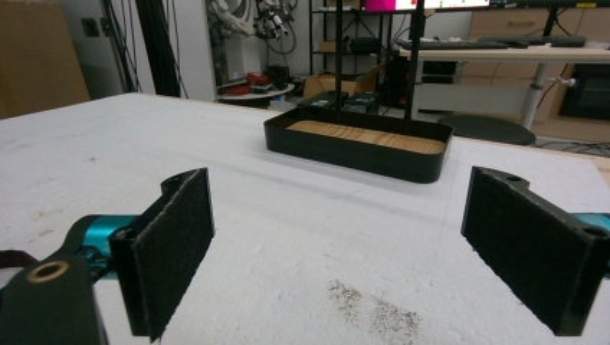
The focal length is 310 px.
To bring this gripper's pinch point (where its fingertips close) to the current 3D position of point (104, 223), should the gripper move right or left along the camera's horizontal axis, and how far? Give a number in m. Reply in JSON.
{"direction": "left", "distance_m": 0.057}

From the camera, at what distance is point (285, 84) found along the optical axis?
3.21m

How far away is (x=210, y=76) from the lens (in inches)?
100.09

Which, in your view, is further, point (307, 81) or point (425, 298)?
point (307, 81)

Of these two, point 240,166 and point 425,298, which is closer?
point 425,298

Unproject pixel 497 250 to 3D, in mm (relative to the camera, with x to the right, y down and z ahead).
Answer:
(54, 22, 87)

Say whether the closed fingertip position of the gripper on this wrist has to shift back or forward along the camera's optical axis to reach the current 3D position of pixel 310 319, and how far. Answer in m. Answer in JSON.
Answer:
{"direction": "forward", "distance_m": 0.049}

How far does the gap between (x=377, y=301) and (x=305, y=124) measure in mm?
283

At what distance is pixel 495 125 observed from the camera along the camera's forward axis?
1.10 m

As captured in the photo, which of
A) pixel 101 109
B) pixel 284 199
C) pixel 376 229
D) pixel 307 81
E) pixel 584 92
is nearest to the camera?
pixel 376 229

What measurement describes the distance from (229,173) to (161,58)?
4.111 feet

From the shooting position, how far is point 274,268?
19.6cm

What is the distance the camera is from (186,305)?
0.17 metres

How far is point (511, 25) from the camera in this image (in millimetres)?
1971

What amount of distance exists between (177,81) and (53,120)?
38.94 inches

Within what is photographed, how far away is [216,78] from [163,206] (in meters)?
3.09

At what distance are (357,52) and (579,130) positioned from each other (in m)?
1.79

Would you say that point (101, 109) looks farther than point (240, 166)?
Yes

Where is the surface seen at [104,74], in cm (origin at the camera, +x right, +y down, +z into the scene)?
(-134.5, -65.8, 208.3)

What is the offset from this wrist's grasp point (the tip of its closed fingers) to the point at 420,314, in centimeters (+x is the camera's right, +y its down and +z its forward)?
(5.2, 6.8, 5.1)

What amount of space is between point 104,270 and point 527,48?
1.67 metres

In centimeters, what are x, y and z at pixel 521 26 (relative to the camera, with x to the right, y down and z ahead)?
(136.1, -91.4, 194.7)

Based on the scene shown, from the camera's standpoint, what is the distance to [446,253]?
0.20 meters

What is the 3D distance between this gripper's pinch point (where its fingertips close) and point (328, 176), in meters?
0.19

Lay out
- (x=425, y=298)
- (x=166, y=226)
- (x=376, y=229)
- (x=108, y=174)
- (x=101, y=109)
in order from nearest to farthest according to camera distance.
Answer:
(x=166, y=226) → (x=425, y=298) → (x=376, y=229) → (x=108, y=174) → (x=101, y=109)

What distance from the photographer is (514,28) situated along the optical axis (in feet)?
6.46

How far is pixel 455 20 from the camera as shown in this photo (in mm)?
2421
